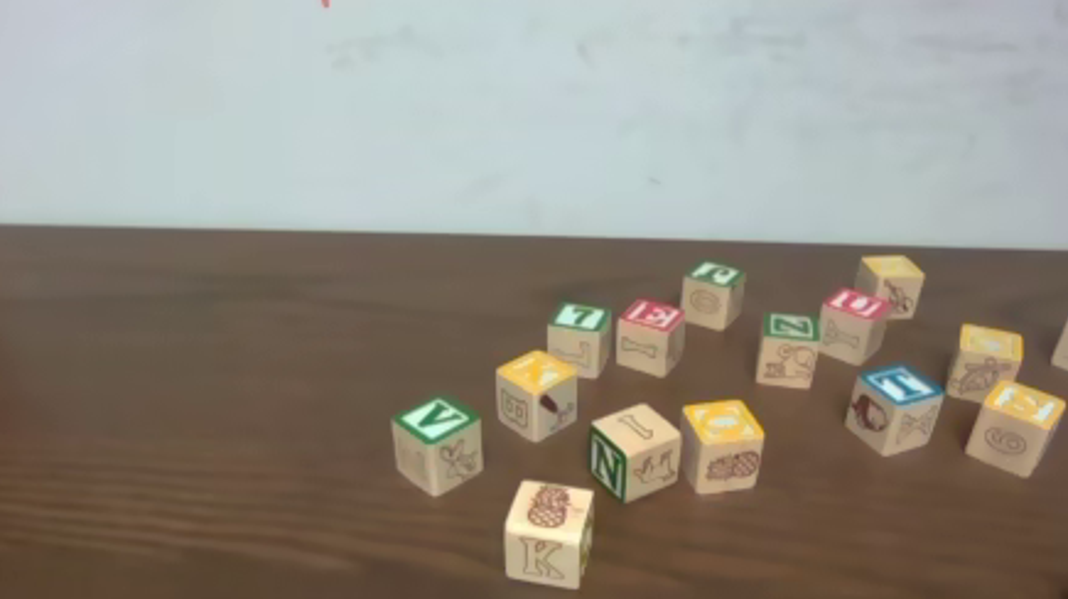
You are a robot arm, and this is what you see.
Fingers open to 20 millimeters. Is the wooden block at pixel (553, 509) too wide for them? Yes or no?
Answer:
Yes
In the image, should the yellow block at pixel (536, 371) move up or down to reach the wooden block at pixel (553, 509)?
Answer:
Down
